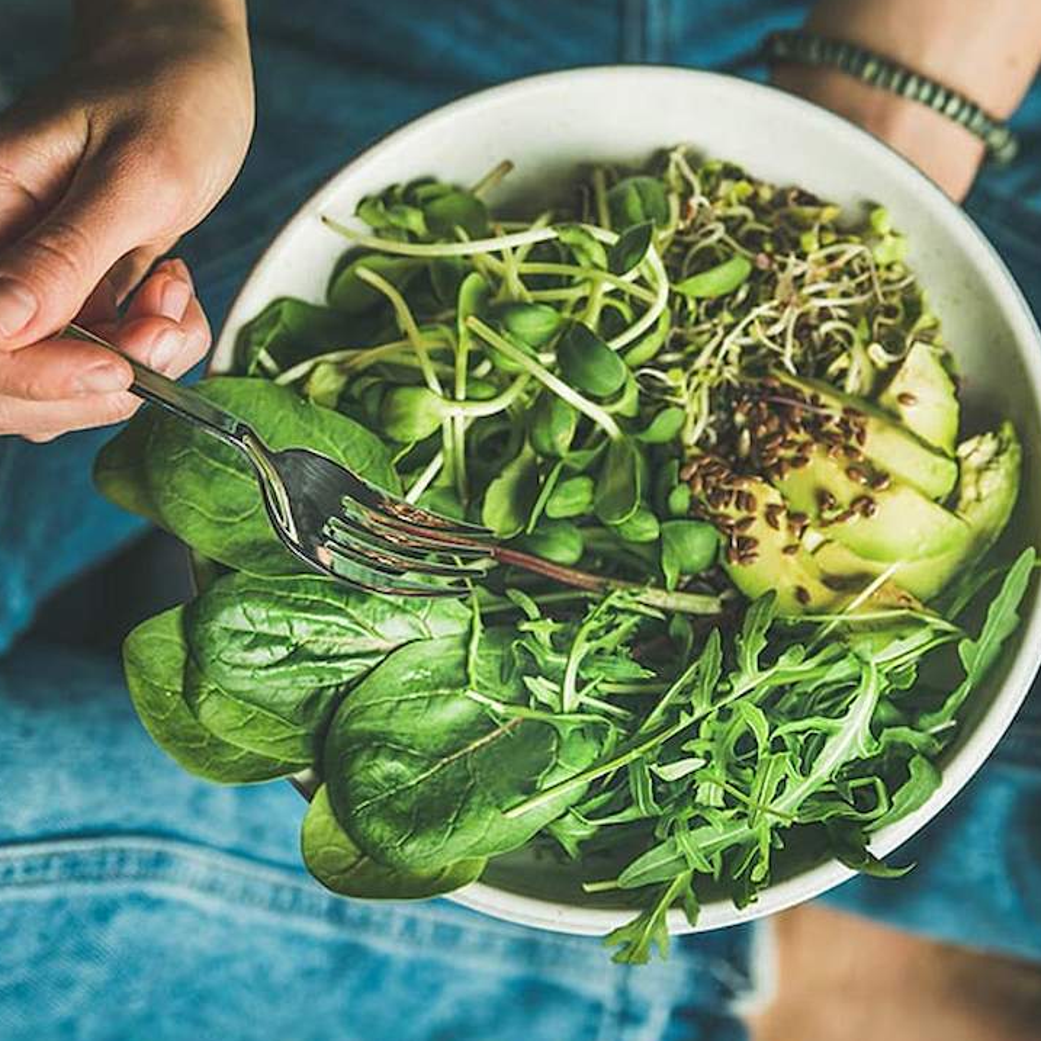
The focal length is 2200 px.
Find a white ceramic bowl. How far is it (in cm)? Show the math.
Location: (777, 154)
Opposite edges: (556, 73), (986, 752)
Size in the image = √((986 - 556)² + (752 - 73)²) = 804 px
True size ≈ 18.7 cm
Depth = focal length · true size / size in the image = 2200 · 18.7 / 804 = 51.2 cm
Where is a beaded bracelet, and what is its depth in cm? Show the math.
Location: (892, 82)
Opposite edges: (776, 32), (1017, 140)
Size in the image = √((1017 - 776)² + (140 - 32)²) = 264 px
True size ≈ 6.8 cm
Depth = focal length · true size / size in the image = 2200 · 6.8 / 264 = 56.7 cm
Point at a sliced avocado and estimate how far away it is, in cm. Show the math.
Location: (777, 553)
Opposite edges: (701, 495), (911, 606)
Size in the image = √((911 - 701)² + (606 - 495)²) = 238 px
True size ≈ 5.3 cm
Depth = focal length · true size / size in the image = 2200 · 5.3 / 238 = 49.0 cm
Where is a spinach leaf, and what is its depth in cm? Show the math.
Location: (222, 476)
Opposite edges: (100, 491), (385, 447)
Size in the image = √((385 - 100)² + (491 - 447)²) = 288 px
True size ≈ 6.4 cm
Depth = focal length · true size / size in the image = 2200 · 6.4 / 288 = 48.9 cm
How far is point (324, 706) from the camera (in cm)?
49.2
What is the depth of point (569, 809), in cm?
48.6
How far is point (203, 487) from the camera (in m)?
0.492
